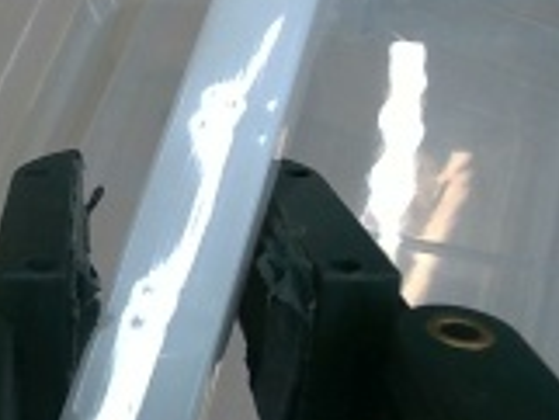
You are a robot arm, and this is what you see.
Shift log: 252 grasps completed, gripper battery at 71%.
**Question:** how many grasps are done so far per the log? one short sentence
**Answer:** The log shows 252 grasps completed.

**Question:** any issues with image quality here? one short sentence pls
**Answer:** The image is soft and low-res, with bright glare blowing out parts of the shiny surfaces.

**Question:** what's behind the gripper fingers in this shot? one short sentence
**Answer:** There's a clear, shiny plastic-looking surface with a greyish background showing through it.

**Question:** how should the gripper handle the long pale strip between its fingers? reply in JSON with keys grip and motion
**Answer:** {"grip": "light but secure, pinching across the narrow width", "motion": "slow and smooth, since the glossy surface could slip"}

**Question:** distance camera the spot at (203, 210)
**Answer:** 9.2 cm

